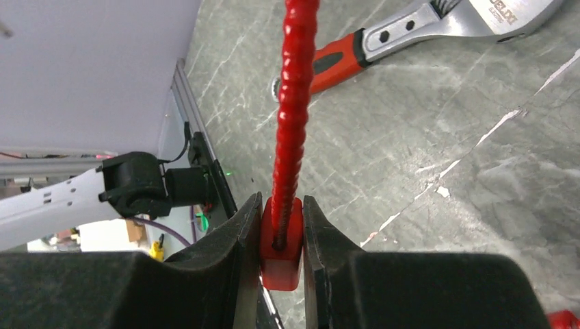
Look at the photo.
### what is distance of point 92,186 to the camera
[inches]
Roughly 15.2 inches

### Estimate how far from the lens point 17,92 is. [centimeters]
Roughly 53.9 centimeters

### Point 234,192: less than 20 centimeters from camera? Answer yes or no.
No

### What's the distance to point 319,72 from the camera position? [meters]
Roughly 0.263 meters

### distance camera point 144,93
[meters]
Roughly 0.652 meters

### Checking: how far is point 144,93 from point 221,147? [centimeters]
Roughly 31.3 centimeters

